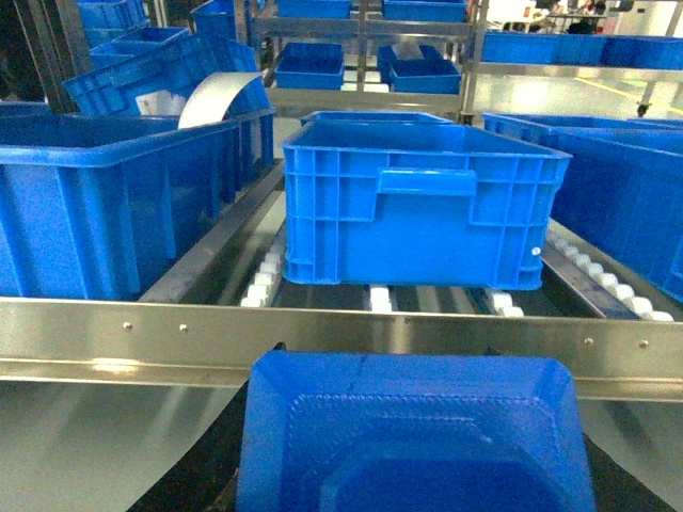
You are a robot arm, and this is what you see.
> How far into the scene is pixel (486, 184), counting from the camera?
about 45.9 centimeters
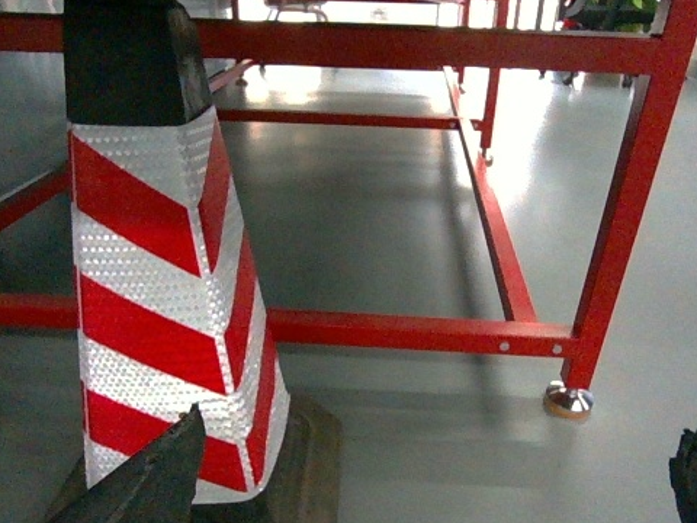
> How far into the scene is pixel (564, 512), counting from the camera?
about 75.7 centimeters
